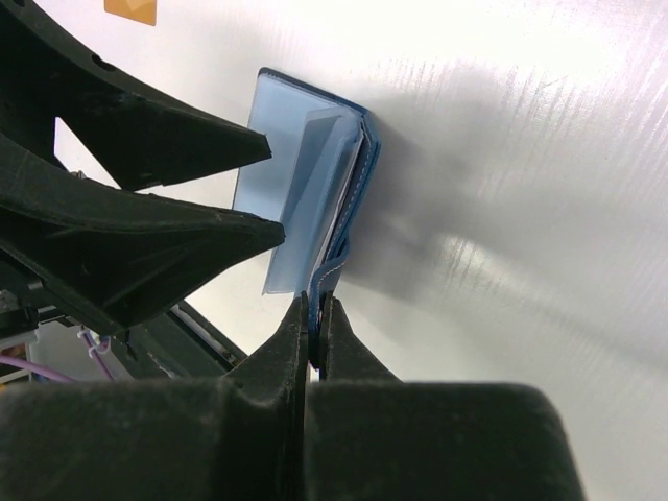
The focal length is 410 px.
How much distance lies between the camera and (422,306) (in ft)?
0.705

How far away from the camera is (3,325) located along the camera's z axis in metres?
0.405

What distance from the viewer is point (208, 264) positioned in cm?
17.9

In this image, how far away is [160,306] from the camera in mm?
174

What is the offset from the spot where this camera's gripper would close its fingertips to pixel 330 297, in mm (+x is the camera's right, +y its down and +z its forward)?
(4, -4, -7)

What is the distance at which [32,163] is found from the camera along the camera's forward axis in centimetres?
11.3

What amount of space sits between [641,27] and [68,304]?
22.0 cm

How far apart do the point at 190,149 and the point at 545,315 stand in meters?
0.180

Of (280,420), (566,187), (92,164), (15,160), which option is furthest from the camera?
(92,164)

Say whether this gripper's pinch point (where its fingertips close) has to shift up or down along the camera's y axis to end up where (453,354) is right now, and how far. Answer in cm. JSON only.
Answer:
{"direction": "down", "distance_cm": 3.2}

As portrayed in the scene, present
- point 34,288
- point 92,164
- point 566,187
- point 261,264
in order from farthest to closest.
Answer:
1. point 92,164
2. point 261,264
3. point 566,187
4. point 34,288

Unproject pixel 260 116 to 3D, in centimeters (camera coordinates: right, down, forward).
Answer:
(-4.7, -8.4, 25.1)

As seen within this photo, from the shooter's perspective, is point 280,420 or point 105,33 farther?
point 105,33

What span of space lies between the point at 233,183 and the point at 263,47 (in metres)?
0.092

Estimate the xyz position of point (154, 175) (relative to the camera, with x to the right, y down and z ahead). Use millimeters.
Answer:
(-91, -39, 204)

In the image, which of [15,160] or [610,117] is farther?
[610,117]

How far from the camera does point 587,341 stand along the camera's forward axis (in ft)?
0.553

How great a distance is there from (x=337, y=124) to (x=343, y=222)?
0.081 m

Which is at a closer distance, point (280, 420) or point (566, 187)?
point (280, 420)

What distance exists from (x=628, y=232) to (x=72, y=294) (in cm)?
20.1

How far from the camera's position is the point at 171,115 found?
180 millimetres

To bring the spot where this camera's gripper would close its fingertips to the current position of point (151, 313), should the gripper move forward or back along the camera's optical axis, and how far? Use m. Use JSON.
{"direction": "forward", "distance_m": 0.024}

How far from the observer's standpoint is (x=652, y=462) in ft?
0.534

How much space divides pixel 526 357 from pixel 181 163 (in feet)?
0.620

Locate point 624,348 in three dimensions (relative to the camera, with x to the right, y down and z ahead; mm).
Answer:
(114, 38, 160)

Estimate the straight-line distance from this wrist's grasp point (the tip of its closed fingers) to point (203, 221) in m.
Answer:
0.055

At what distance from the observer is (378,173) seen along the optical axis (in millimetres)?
215
